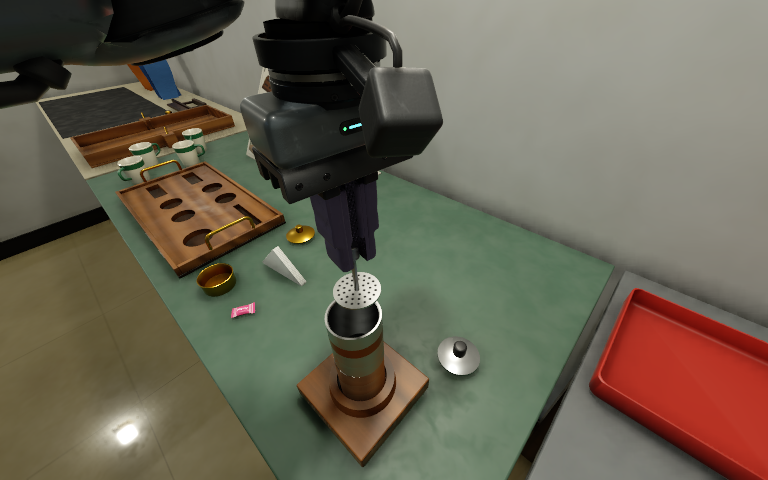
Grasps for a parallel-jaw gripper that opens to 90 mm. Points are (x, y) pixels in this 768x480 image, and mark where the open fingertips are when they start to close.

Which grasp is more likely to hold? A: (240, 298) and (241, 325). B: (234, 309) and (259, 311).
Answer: A

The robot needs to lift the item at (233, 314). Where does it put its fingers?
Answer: [[226, 321], [262, 303]]

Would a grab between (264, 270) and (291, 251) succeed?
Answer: Yes

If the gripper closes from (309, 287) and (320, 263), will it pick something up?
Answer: No

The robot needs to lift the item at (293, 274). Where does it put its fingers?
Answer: [[269, 273], [292, 252]]

